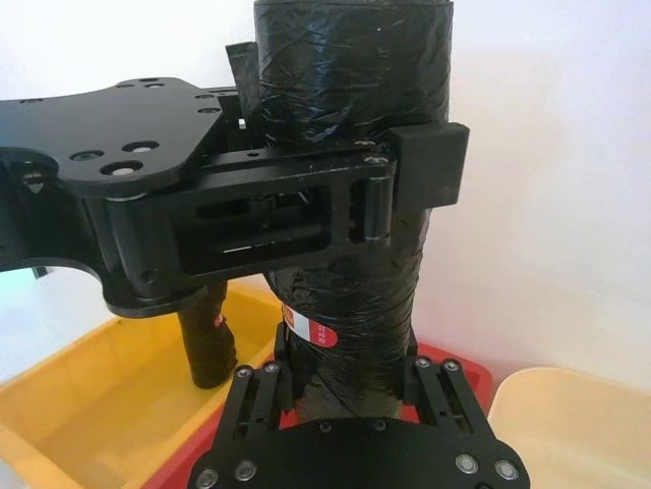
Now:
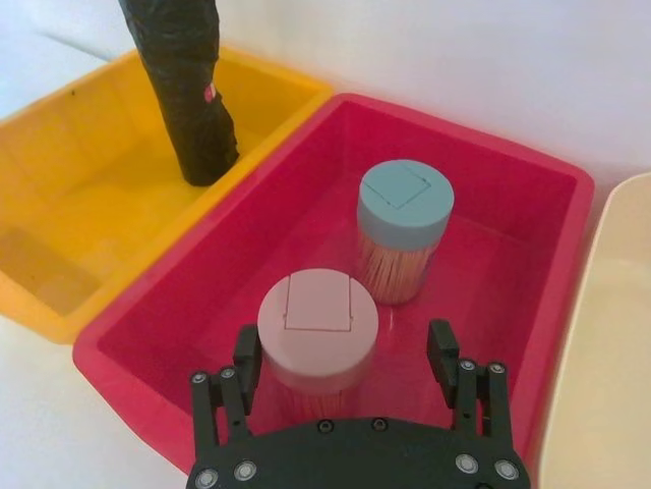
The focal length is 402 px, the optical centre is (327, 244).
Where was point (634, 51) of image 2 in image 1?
[491, 292]
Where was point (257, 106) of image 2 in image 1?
[252, 322]
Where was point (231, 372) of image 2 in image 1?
on the gripper
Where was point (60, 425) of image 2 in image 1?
out of view
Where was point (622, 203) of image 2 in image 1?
[513, 391]
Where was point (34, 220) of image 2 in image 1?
[69, 423]
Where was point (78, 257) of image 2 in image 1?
[102, 454]
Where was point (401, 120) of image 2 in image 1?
hidden
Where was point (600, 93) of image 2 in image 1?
[482, 314]
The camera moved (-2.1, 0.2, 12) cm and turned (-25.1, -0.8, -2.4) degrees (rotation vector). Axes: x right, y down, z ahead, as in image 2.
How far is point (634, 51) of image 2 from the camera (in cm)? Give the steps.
Same point in image 1: (491, 292)
Lens distortion: small
Without the rotation = (491, 292) rotated by (25.1, 0.8, 2.4) degrees = (506, 118)
Shift in x = 506 - 634 = -128 px
Pixels from centre = 506 - 327 = 179 px
Depth = (focal length * move right - pixels from centre * move ahead) / shift = (402 * (-2.1) - 179 * 12) / (-128) = (-844.2 - 2148) / (-128) = -2992.2 / (-128) = 23.4 cm
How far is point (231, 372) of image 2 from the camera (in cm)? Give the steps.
Same point in image 1: it moves with the camera, so can't triangulate
Depth ≈ 14.6 cm
